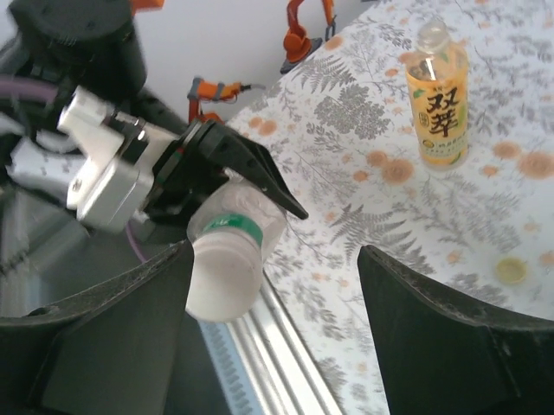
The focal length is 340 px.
With the camera turning rightward, would whatever is at the centre of the current view leave the shot earlier or later than the bottle at 437,67?
Earlier
If the white cap at 226,283 is struck on the side facing away from the bottle at 437,67, which way does it get knocked from the camera's view, right or left?
Right
If the photo were a map with north at the top, would the bottle at 437,67 be north of the white cap at 226,283?
Yes
Would the bottle at 437,67 take up less of the picture if it were relocated to the white cap at 226,283's position?
No
